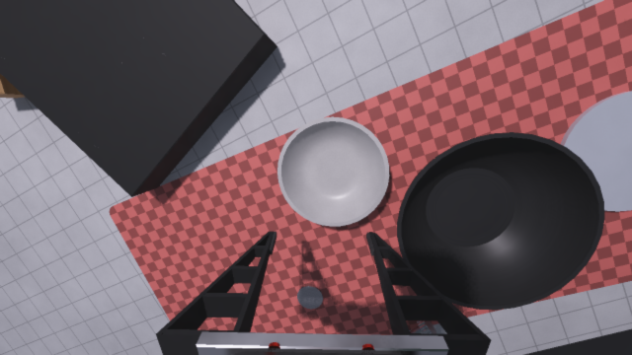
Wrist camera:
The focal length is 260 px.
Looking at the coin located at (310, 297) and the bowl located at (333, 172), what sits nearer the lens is the bowl.
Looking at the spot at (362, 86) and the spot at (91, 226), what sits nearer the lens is the spot at (362, 86).
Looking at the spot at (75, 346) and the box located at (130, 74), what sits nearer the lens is the box located at (130, 74).
